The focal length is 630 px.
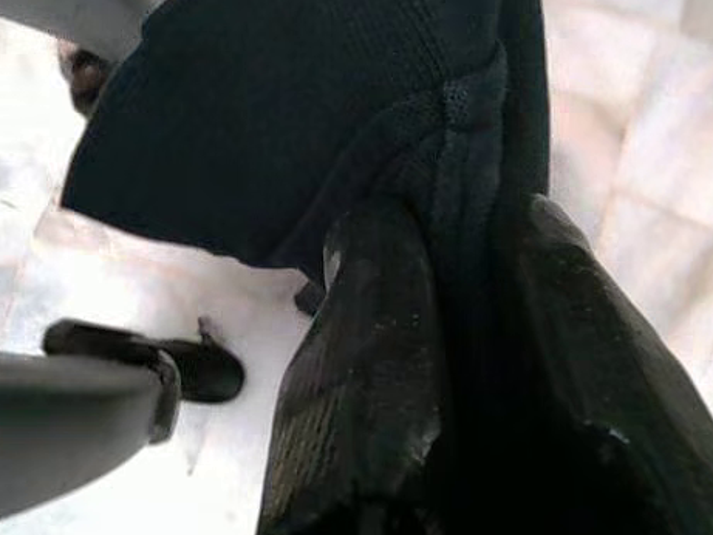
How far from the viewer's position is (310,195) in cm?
11.3

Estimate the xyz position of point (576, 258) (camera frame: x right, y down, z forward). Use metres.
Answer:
(0.024, -0.001, 0.069)

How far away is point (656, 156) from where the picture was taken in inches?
33.72

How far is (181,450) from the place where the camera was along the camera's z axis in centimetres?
67.2

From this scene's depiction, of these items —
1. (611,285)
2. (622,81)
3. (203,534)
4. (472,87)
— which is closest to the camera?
(611,285)

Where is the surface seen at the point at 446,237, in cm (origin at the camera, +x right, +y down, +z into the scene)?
(1.2, -0.4, 8.0)

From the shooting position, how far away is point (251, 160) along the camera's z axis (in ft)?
0.384

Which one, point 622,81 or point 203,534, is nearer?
point 203,534

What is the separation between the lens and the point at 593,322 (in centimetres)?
6.1

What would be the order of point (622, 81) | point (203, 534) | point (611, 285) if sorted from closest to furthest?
point (611, 285), point (203, 534), point (622, 81)

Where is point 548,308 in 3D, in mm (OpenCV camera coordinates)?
(19, 4, 64)

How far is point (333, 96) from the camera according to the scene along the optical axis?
10.1cm

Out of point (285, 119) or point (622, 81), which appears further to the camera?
point (622, 81)

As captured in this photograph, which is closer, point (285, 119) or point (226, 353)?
point (285, 119)

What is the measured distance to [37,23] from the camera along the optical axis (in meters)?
0.329

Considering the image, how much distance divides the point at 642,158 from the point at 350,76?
2.840 ft

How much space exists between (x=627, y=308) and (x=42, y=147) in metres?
0.795

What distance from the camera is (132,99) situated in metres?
0.115

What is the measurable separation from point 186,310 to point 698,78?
2.565 ft

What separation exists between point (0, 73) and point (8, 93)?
0.101 ft

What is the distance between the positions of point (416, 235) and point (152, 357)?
0.416 meters

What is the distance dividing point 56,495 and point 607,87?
2.789ft

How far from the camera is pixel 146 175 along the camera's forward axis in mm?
126
